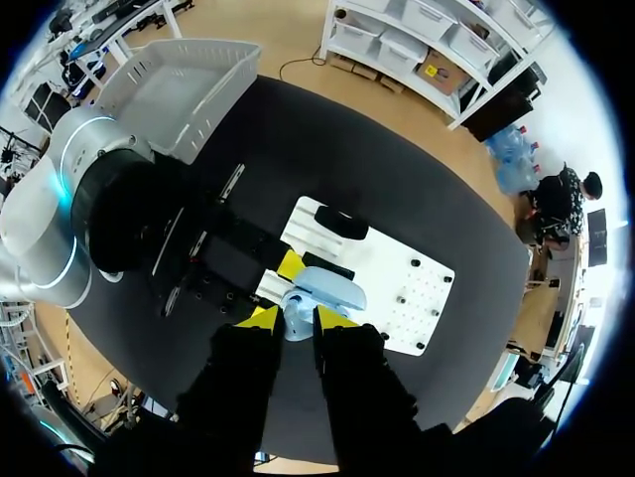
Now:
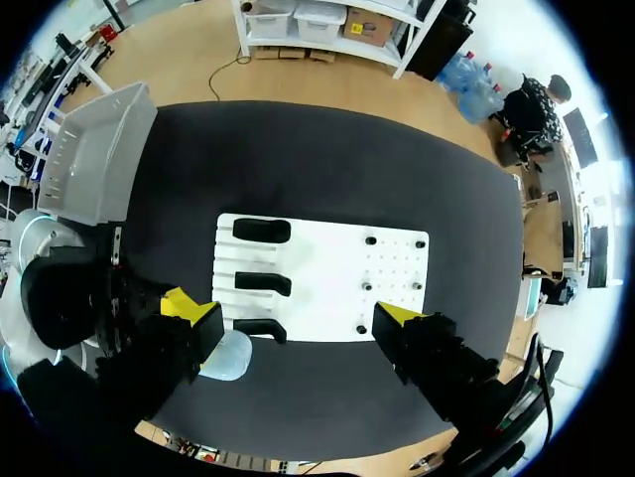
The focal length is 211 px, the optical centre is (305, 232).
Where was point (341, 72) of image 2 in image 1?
[404, 105]
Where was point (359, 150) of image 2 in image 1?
[425, 187]
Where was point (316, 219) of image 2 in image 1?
[379, 229]
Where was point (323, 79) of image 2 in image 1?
[386, 107]
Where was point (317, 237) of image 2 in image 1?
[377, 244]
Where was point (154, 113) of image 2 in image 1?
[253, 78]
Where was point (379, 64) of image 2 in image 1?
[439, 110]
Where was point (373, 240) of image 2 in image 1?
[417, 264]
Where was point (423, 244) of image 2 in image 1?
[449, 280]
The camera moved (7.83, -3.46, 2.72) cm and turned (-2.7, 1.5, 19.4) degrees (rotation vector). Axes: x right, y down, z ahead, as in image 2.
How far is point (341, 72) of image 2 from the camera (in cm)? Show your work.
Match in image 1: (404, 105)
Lens distortion: too large to triangulate
Estimated depth ≈ 114.1 cm
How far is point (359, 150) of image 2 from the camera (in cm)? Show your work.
Match in image 1: (425, 187)
Lens distortion: too large to triangulate
Estimated depth ≈ 28.6 cm
